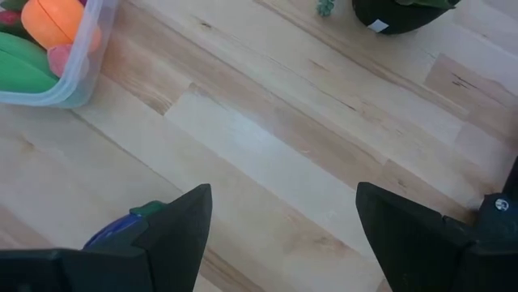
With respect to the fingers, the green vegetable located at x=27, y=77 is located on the left.
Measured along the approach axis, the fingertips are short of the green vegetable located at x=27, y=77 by 0.116 m.
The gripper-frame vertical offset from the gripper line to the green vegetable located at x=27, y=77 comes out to 0.036 m up.
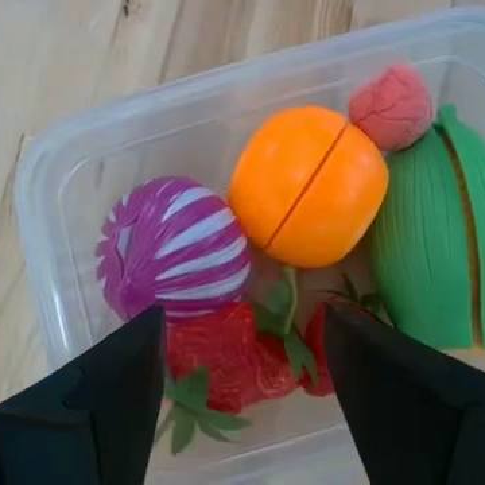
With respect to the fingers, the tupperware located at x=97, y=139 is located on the left.
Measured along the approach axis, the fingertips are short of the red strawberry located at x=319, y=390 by 0.025 m.
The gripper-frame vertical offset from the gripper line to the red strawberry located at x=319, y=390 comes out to 0.040 m down.
